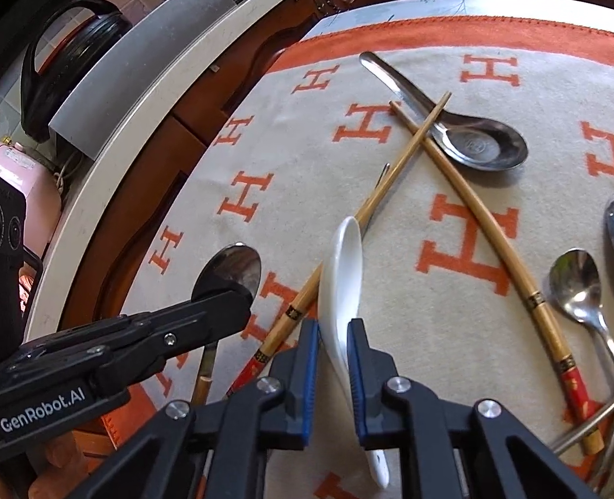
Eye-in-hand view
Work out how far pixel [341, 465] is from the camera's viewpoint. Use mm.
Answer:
110 millimetres
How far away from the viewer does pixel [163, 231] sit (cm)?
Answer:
29.5 centimetres
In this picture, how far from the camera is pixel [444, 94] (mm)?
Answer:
172 millimetres
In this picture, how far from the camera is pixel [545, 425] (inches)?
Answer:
2.9 inches
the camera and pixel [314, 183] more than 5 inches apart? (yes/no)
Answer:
yes
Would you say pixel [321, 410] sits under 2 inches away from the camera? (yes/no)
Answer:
no
